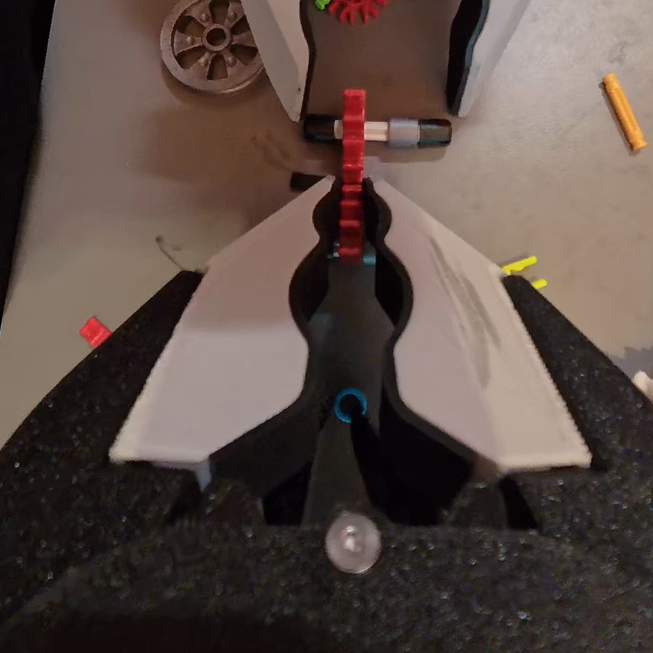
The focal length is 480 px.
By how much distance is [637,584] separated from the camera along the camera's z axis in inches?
2.08

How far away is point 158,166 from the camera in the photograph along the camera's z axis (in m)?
0.16

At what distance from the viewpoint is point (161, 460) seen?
0.229ft

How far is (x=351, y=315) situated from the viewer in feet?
0.50

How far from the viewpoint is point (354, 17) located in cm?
14.5

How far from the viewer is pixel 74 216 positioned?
16.2 centimetres

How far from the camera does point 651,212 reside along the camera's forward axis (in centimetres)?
13.9

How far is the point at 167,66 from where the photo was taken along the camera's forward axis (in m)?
0.16

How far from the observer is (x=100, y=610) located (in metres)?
0.05

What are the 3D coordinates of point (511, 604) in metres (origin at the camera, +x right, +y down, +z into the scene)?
(0.018, 0.025, 0.052)
